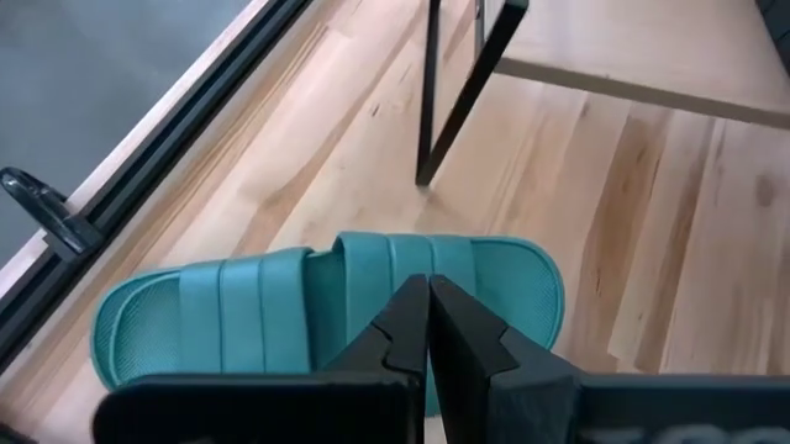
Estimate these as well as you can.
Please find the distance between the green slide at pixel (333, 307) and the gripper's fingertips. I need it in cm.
12.9 cm
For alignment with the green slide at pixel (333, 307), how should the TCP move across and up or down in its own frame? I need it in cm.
4.6 cm left, 6.6 cm down
